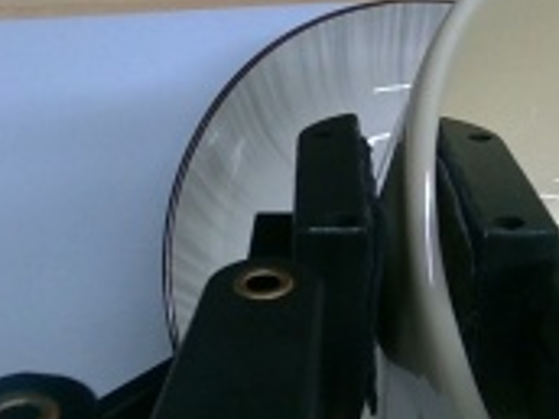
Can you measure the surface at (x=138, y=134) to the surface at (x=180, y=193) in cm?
4.9cm.
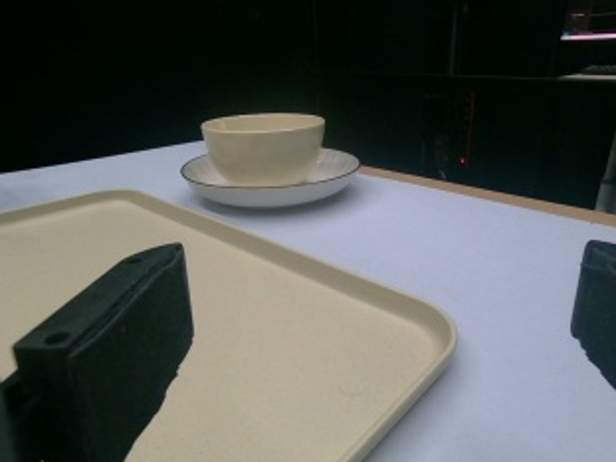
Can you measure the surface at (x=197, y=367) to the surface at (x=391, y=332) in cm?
9.5cm.
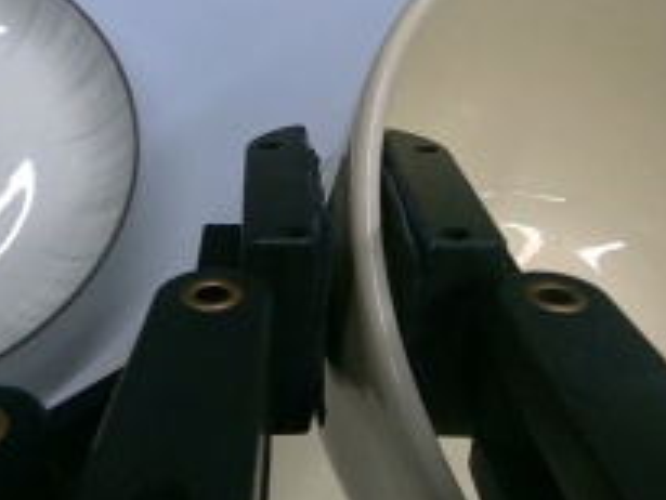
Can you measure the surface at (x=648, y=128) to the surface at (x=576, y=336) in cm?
9.2cm.
